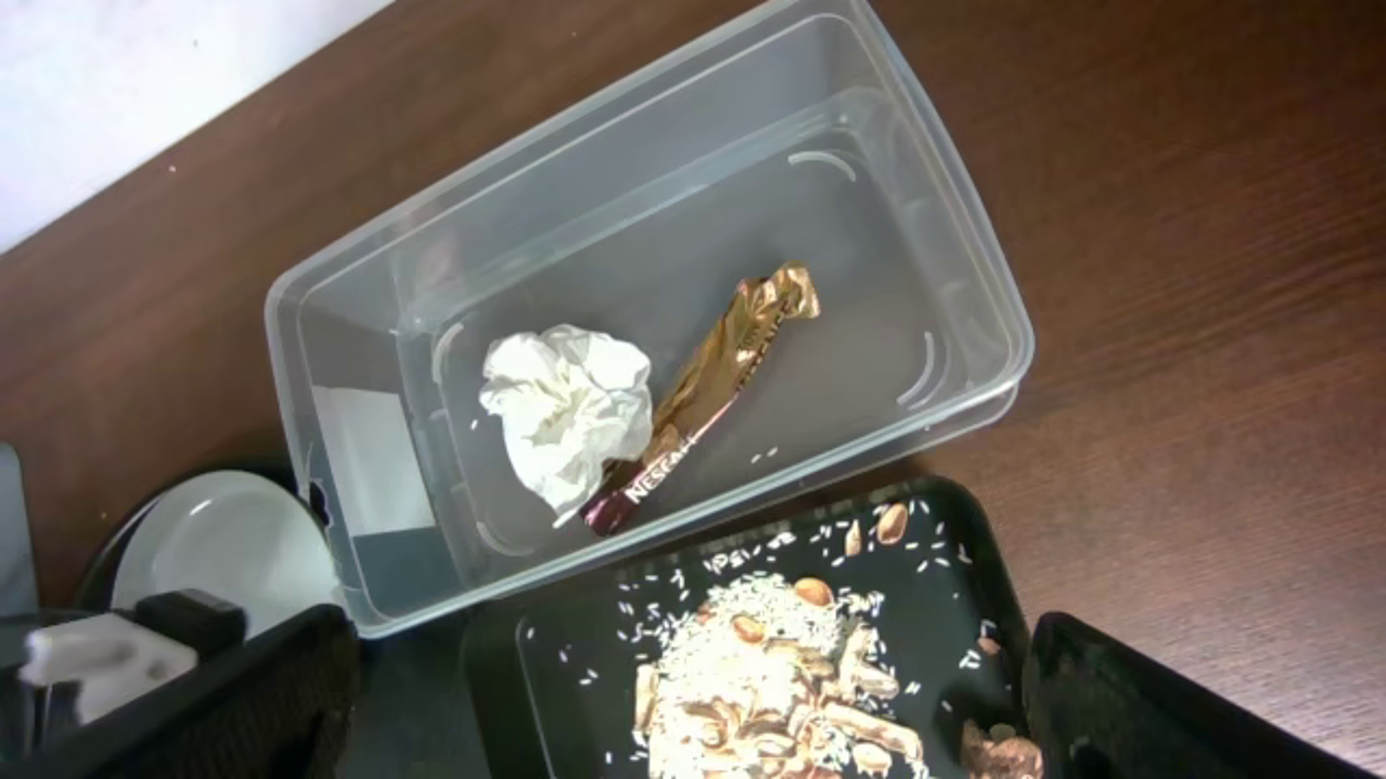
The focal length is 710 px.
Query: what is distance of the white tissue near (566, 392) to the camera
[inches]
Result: 14.0
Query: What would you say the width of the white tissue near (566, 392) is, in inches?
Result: 3.3
